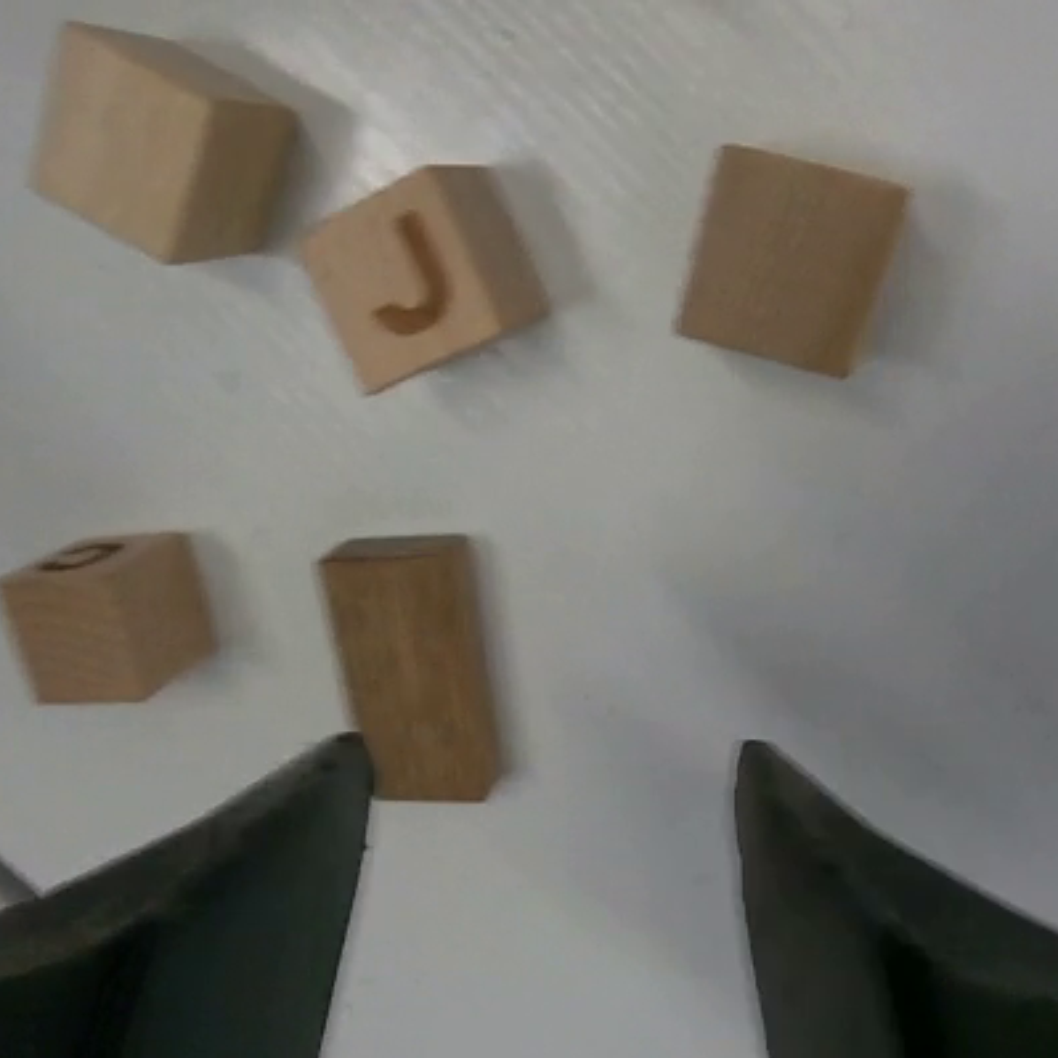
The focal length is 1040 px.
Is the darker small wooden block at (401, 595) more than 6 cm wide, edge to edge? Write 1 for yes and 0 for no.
0

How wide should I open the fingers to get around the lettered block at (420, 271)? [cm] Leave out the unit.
4

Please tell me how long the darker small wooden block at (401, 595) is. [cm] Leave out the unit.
6

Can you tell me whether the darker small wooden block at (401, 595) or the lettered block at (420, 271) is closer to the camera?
lettered block

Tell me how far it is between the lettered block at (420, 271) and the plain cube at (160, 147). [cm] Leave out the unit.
5

